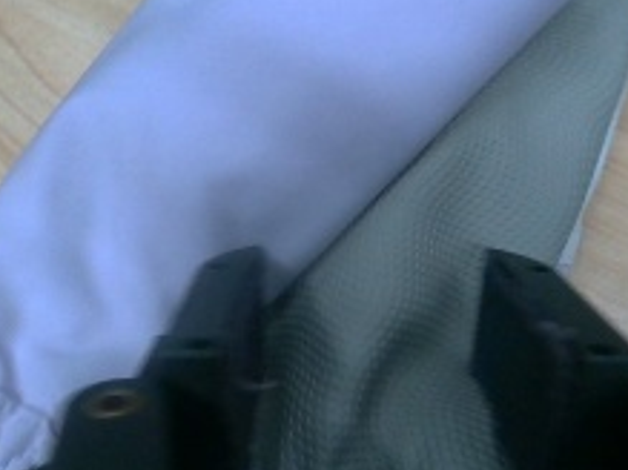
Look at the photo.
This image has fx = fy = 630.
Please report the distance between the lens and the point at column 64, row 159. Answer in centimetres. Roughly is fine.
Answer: 9
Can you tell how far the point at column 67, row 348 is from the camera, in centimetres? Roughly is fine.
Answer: 8
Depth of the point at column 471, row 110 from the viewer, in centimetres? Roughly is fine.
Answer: 10
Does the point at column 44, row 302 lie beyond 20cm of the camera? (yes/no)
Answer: no
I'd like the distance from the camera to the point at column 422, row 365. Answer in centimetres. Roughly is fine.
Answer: 10
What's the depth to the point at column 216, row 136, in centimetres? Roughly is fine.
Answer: 9
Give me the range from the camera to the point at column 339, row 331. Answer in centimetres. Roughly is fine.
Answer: 10
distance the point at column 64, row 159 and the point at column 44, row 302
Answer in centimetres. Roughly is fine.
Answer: 2
